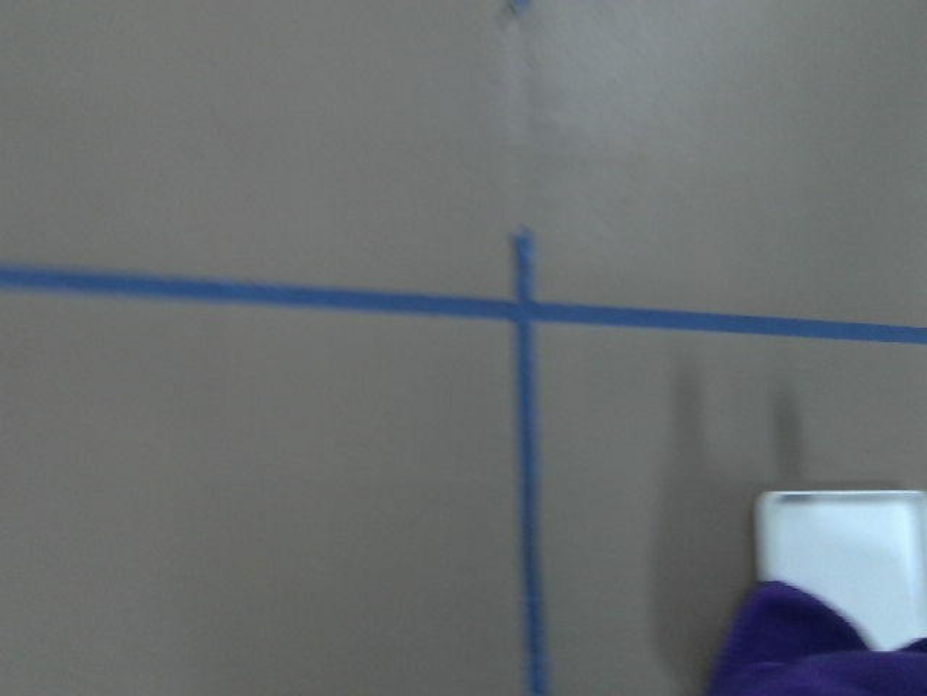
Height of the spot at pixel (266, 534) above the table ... 0.0 cm
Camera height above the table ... 33.5 cm
